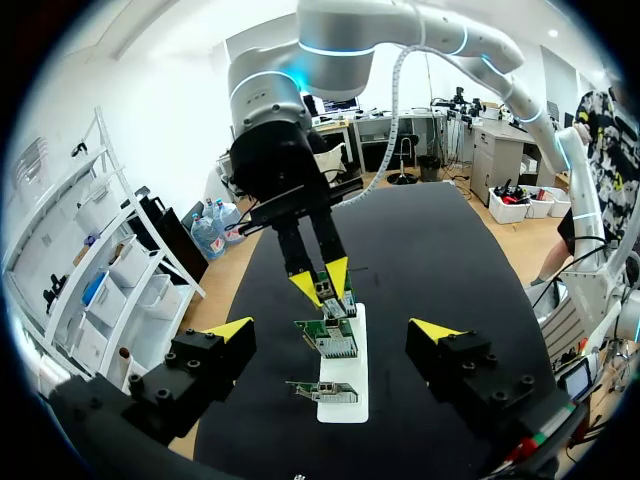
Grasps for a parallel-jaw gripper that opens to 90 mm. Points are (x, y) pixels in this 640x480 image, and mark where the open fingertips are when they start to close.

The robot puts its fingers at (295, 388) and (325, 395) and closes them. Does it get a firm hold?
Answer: No

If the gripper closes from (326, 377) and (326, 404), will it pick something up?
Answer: Yes

